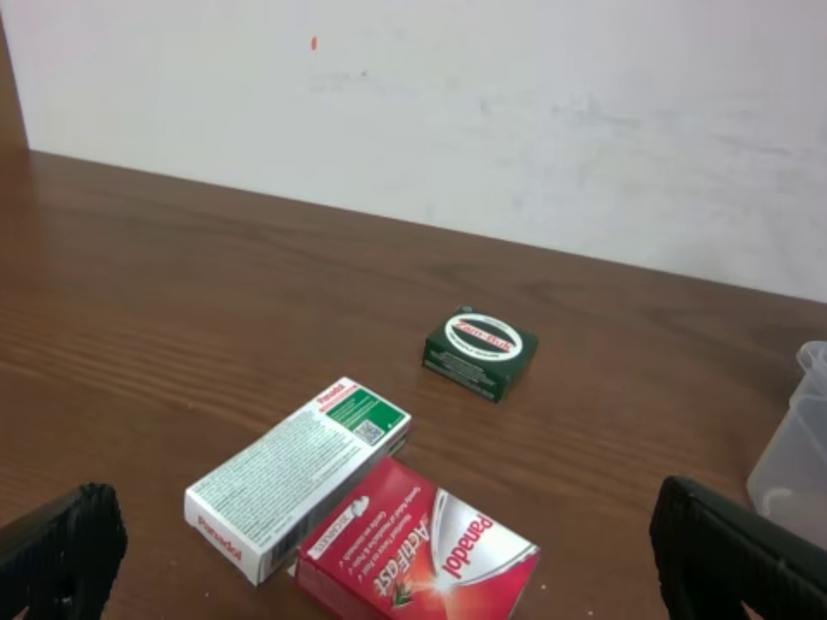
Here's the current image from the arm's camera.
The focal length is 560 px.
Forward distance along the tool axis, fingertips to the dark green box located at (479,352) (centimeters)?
That'd be 26.1 cm.
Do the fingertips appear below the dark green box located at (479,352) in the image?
Yes.
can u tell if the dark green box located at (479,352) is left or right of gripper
Right for the dark green box located at (479,352).
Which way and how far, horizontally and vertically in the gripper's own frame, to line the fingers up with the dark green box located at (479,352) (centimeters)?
It's 7.2 cm to the right and 12.1 cm down in the gripper's frame.
